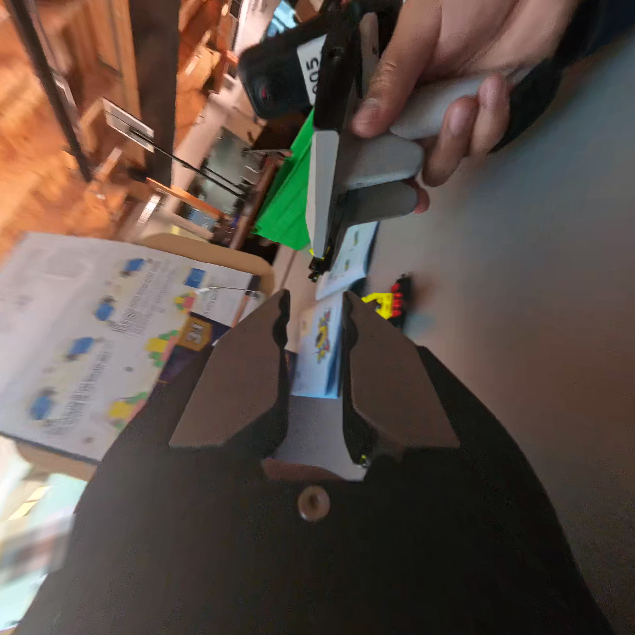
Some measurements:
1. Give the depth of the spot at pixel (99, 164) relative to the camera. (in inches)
I'd say 187.4 inches.
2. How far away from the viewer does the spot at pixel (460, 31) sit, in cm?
Around 13.2 centimeters.
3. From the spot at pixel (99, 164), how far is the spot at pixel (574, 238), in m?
Looks like 6.699 meters.
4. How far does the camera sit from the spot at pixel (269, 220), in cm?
The camera is 48.2 centimeters from the spot at pixel (269, 220).
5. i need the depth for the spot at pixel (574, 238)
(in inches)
The camera is 5.0 inches from the spot at pixel (574, 238).
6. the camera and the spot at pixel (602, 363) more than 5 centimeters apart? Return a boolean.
true
